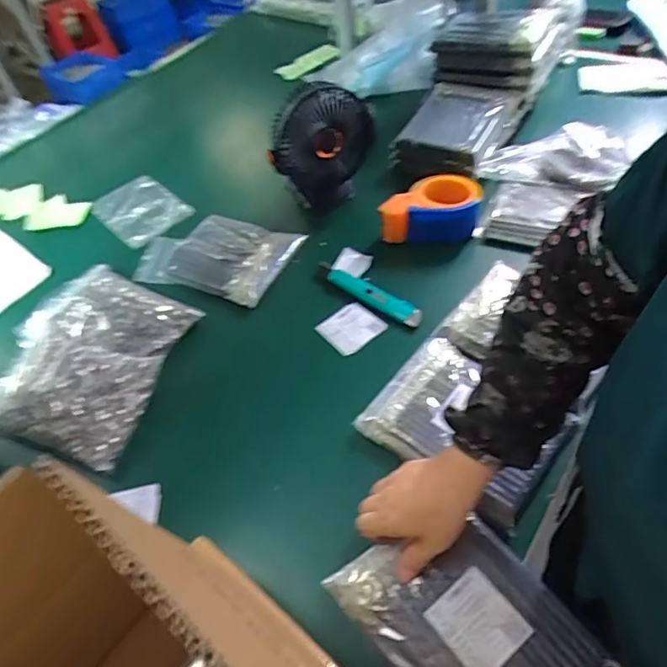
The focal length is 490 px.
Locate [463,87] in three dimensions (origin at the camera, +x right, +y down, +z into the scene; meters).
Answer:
(0.222, -0.421, 0.839)

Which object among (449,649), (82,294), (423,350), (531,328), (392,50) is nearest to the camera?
(531,328)

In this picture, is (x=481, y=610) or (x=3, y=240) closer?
(x=481, y=610)

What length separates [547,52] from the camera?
0.854 meters

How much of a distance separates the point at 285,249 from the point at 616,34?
0.936 meters

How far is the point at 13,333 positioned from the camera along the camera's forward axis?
2.290ft

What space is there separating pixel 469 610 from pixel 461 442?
0.146 metres

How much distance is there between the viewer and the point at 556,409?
1.248 ft

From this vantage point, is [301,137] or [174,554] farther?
[301,137]

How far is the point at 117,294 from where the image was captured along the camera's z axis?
2.300 ft

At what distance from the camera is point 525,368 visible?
36.3 cm

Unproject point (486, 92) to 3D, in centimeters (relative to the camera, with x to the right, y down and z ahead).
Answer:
(26.1, -41.1, 83.8)

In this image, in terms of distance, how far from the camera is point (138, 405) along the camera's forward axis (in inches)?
23.28

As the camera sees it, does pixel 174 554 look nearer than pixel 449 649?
Yes

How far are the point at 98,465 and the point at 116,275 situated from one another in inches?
12.37

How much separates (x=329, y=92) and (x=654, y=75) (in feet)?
2.594

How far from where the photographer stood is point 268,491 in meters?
0.630

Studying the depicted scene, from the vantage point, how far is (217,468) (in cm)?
65.8

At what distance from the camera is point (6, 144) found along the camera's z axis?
4.537 ft

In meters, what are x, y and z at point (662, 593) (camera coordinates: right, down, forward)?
(0.183, 0.144, 0.273)

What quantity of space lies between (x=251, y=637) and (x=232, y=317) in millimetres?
479

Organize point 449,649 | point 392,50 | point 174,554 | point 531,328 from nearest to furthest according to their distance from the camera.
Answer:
1. point 174,554
2. point 531,328
3. point 449,649
4. point 392,50

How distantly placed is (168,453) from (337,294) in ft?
1.031
